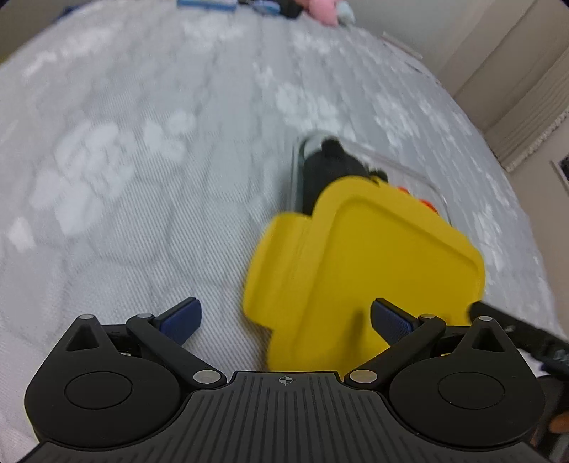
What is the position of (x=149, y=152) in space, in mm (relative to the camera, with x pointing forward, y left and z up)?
(207, 120, 74)

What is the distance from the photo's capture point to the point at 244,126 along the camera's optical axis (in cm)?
26.9

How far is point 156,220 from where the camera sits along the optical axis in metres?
0.182

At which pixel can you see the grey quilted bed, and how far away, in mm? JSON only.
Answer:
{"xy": [142, 178], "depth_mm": 193}

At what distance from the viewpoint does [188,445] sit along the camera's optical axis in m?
0.037

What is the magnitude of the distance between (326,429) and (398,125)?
0.499 meters

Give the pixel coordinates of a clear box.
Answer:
(370,157)

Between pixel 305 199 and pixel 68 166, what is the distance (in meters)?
0.205

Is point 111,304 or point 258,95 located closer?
point 111,304

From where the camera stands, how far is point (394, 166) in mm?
349

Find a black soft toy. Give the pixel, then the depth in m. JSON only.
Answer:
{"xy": [331, 167], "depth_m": 0.193}

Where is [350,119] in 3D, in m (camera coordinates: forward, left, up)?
(0.368, -0.099, 0.176)

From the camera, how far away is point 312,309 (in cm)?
14.2

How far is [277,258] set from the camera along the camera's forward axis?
144 mm

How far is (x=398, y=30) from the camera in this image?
93.1 centimetres

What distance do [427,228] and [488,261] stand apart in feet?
1.005

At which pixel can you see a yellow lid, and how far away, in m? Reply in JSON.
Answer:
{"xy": [373, 271], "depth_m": 0.153}

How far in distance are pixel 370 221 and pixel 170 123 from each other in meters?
0.210

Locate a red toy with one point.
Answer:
(427, 204)

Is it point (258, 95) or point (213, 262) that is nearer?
point (213, 262)

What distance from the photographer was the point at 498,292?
32.3 centimetres

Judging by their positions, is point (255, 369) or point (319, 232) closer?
point (319, 232)
